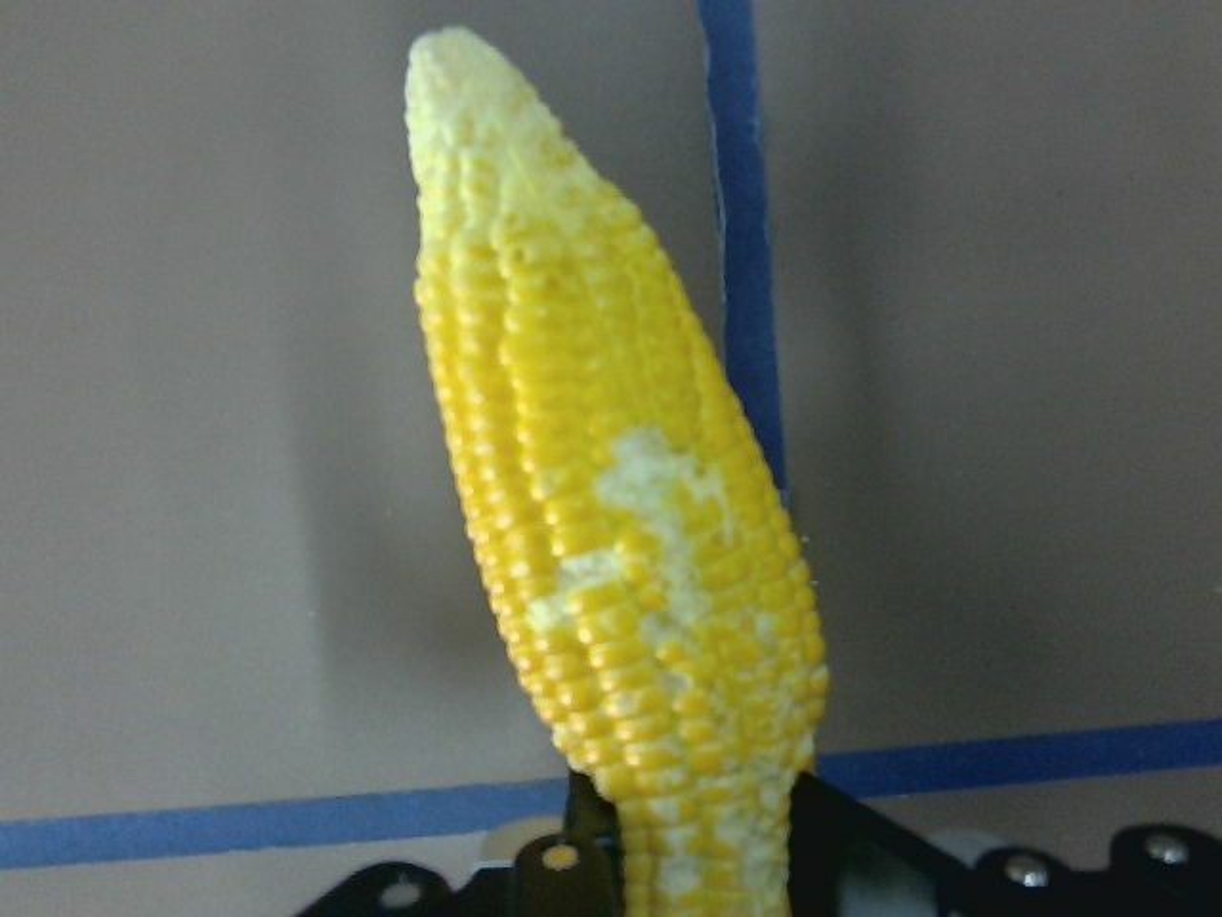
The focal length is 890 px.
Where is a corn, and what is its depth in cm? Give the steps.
Position in the image: (642, 568)
Opposite edges: (467, 528), (745, 421)
Size in the image = sqrt((745 - 467)^2 + (528 - 421)^2) = 298 px
True size ≈ 4.3 cm
Depth = focal length * true size / size in the image = 890 * 4.3 / 298 = 12.8 cm
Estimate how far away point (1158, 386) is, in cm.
17.6
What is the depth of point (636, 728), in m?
0.119
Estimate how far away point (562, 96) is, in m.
0.171
